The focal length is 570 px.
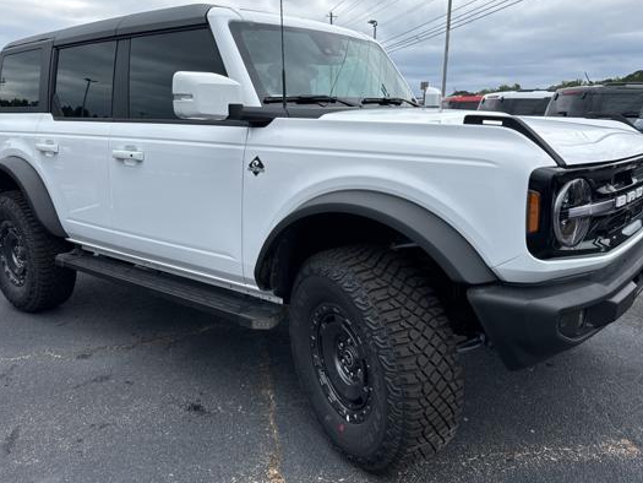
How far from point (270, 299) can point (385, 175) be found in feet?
3.30

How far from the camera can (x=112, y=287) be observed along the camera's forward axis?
5021 millimetres

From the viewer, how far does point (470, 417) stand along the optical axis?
112 inches

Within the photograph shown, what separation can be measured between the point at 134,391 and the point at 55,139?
183 centimetres

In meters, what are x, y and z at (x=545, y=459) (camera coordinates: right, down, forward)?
(0.99, 0.96, 2.52)

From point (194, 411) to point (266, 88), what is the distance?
1.69m

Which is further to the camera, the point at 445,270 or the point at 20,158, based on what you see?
the point at 20,158

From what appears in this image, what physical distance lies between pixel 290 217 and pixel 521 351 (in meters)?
1.07

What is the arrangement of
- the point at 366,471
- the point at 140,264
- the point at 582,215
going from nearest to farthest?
the point at 582,215, the point at 366,471, the point at 140,264

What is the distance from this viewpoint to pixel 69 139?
12.2 ft

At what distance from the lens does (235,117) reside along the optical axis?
2553 millimetres

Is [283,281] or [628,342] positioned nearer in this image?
[283,281]

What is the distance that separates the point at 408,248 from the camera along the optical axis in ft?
7.99

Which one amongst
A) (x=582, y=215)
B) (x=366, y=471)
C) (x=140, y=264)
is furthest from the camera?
(x=140, y=264)

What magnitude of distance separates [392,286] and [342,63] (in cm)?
166

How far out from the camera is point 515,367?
2.11 m

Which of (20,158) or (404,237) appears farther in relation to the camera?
(20,158)

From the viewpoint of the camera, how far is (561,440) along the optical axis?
2.65 metres

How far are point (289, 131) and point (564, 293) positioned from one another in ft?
4.34

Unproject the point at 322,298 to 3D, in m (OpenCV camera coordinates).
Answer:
(0.01, 0.24, 2.44)

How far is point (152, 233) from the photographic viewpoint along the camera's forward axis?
3.29 metres

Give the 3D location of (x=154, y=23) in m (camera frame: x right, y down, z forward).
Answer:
(-0.96, -1.25, 3.27)

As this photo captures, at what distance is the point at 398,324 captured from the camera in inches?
85.8
